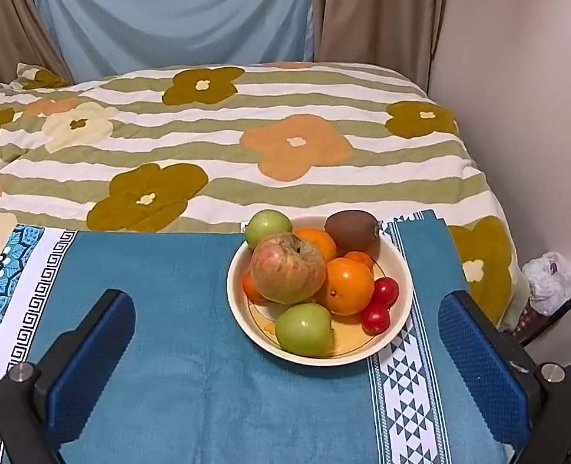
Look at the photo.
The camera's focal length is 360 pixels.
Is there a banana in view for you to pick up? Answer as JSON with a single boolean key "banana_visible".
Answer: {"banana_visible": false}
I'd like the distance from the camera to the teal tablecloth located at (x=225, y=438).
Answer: Somewhere near 30.1 cm.
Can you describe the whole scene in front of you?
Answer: A round, pale bowl filled with mixed fruit sits on a surface covered by a blue cloth with patterned bands. Behind it is a bed with a striped, flowered cover, with curtains at the back and a pale wall to the right. Two dark gripper fingers with blue pads reach in from the left and right edges.
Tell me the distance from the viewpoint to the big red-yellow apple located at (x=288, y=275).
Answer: 32.4 cm, roughly.
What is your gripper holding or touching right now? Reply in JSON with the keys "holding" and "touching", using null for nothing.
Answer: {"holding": null, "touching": null}
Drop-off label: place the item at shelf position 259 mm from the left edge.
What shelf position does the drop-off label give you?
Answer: The label gives a shelf position of 259 mm from the left edge.
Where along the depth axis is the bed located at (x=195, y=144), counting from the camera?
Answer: The camera is 92.8 cm from the bed located at (x=195, y=144).
